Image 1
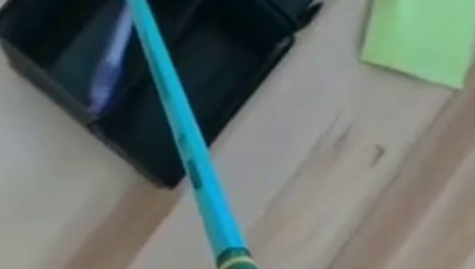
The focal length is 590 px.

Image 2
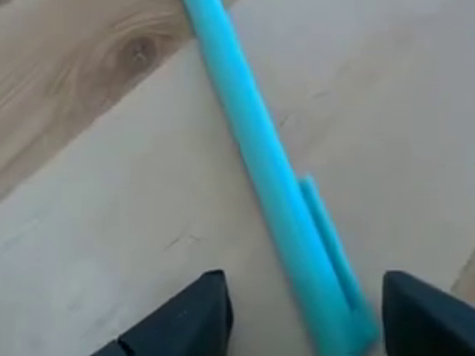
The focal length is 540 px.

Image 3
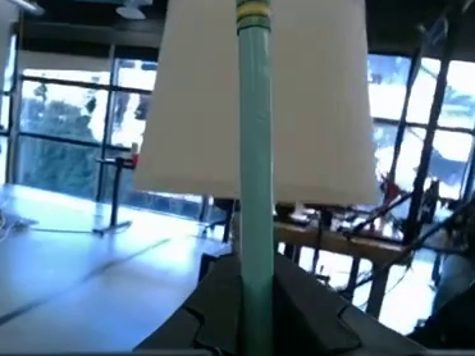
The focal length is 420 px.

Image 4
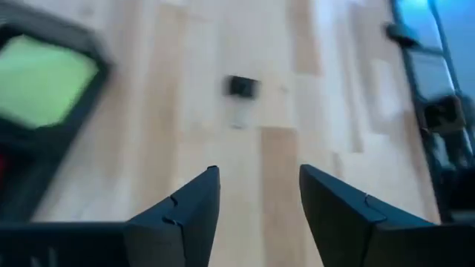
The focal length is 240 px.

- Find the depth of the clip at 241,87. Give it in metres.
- 0.266 meters
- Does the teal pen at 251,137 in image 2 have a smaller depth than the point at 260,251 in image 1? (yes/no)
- yes
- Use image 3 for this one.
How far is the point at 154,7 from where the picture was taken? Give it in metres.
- 4.745 meters
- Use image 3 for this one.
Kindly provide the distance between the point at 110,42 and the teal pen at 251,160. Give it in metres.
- 5.169 meters
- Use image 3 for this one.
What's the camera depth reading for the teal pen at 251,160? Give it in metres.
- 0.092 meters
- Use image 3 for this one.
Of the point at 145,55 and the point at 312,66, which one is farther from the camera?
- the point at 145,55
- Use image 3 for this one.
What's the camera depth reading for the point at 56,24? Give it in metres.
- 4.847 meters
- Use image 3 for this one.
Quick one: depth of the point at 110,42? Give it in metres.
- 4.798 meters
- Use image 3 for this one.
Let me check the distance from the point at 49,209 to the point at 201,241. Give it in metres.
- 1.820 meters
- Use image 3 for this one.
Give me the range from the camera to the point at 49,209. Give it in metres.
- 4.710 meters
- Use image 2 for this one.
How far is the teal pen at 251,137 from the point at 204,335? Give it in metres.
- 0.038 meters
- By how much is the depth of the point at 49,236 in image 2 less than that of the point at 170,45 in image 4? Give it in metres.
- 0.169 meters
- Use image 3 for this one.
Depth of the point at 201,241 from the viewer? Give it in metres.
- 4.720 meters
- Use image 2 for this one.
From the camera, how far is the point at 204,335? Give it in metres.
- 0.080 meters
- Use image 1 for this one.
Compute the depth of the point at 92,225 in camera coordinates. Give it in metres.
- 0.318 meters
